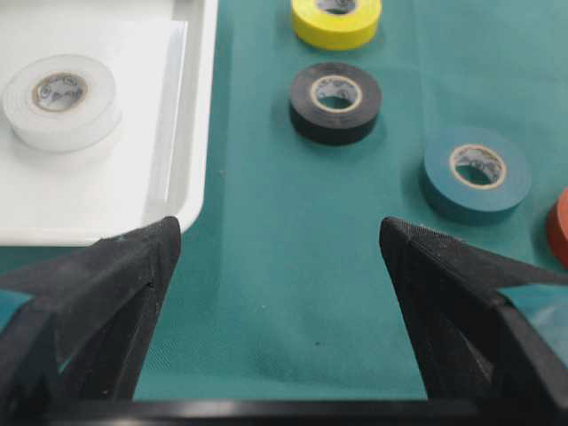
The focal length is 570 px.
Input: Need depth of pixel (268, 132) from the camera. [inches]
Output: 16.2
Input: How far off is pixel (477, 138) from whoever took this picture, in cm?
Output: 39.3
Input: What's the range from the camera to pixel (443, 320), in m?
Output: 0.136
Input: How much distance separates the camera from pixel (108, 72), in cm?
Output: 41.1
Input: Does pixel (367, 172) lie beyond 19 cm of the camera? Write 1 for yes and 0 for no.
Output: 1
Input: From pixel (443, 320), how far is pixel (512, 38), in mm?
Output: 417
